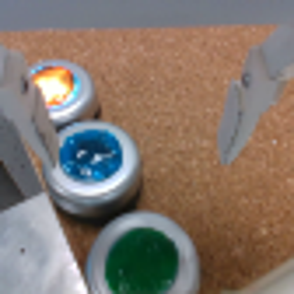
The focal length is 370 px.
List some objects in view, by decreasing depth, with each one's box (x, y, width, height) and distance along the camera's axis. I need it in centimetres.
1. blue silver round container: [28, 60, 74, 70]; 28.4 cm
2. orange silver round container: [32, 60, 66, 66]; 28.3 cm
3. blue silver round container: [42, 122, 98, 95]; 24.2 cm
4. green silver round container: [84, 214, 116, 80]; 21.2 cm
5. blue silver round container: [84, 210, 116, 84]; 21.0 cm

